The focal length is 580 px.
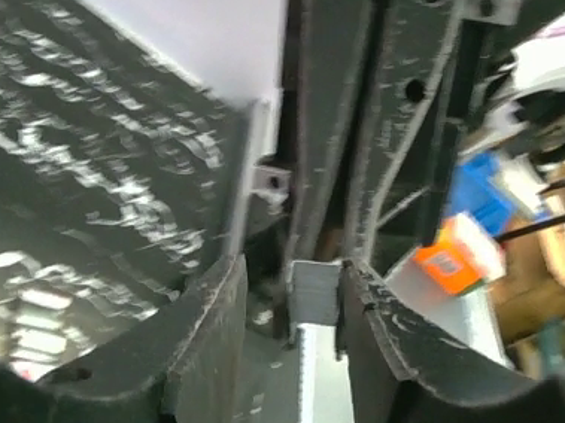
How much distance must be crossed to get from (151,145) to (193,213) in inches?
3.80

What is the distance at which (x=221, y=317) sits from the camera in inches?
4.78

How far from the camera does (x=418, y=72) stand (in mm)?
180

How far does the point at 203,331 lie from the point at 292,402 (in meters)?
0.542

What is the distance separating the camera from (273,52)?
0.853m

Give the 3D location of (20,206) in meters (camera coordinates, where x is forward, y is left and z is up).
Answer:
(0.525, 0.234, 0.005)

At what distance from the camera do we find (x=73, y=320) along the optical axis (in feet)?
1.647

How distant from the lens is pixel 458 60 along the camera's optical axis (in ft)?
0.681

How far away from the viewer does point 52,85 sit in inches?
24.75

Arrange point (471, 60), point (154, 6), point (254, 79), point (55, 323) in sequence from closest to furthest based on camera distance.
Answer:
point (471, 60) → point (55, 323) → point (154, 6) → point (254, 79)

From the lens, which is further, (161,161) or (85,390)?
(161,161)

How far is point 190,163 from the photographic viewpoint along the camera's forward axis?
0.721m

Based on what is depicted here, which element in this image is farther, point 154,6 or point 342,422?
point 154,6

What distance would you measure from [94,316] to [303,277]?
404 millimetres

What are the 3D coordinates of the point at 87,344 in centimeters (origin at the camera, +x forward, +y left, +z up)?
(8.7, 2.9, -2.0)

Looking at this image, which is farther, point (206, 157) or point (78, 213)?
point (206, 157)

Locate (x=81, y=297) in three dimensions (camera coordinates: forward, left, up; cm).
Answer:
(51.9, 17.7, -7.5)

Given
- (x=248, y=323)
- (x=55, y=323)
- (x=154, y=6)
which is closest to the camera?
(x=55, y=323)

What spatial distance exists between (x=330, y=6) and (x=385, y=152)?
0.053m

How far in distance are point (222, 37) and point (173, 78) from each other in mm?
103

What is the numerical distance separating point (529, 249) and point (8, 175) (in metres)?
2.317

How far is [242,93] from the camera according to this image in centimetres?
89.9

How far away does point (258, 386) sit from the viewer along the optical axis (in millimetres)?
602
